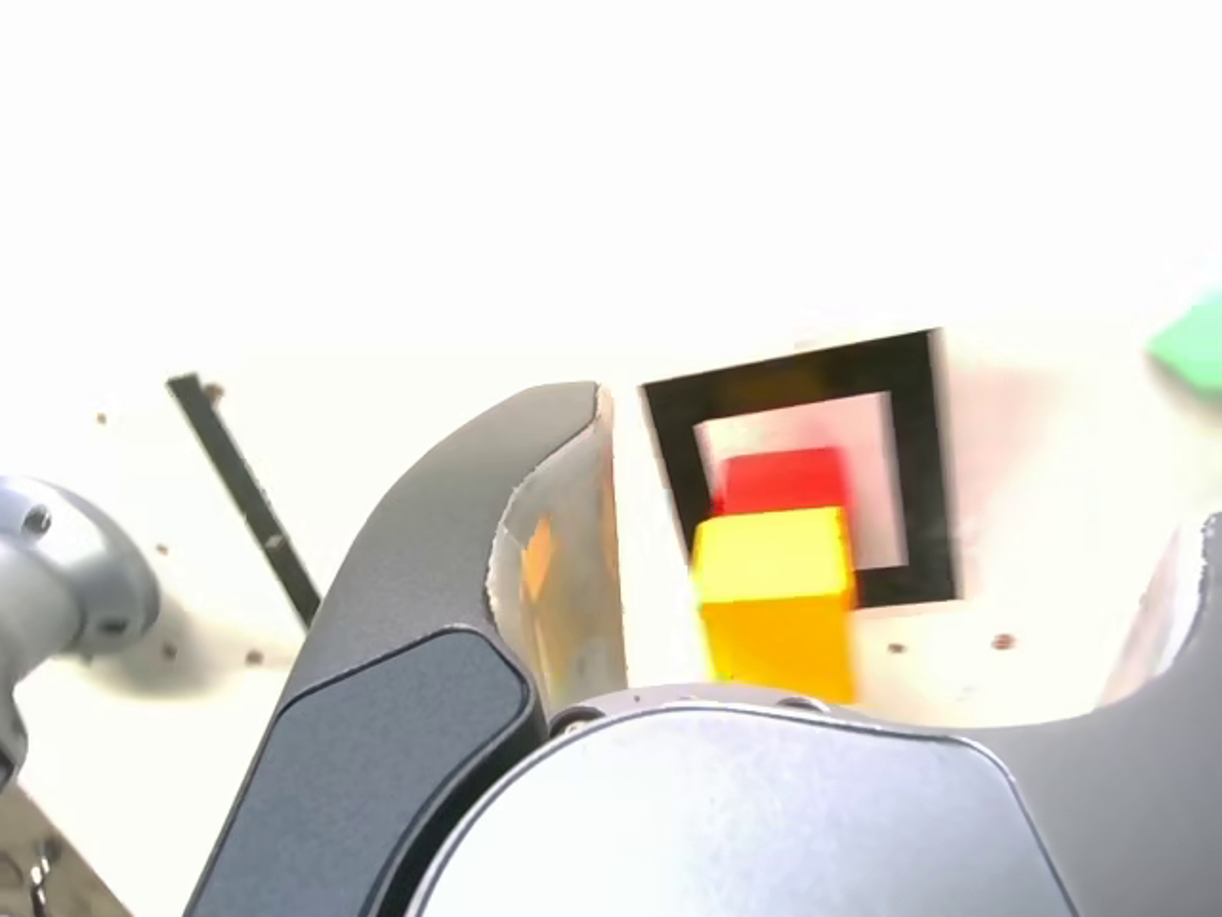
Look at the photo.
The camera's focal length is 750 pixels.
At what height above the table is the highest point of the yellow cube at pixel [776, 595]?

79 mm

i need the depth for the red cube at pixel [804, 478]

245 mm

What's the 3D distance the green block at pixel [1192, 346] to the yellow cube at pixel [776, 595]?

147 mm

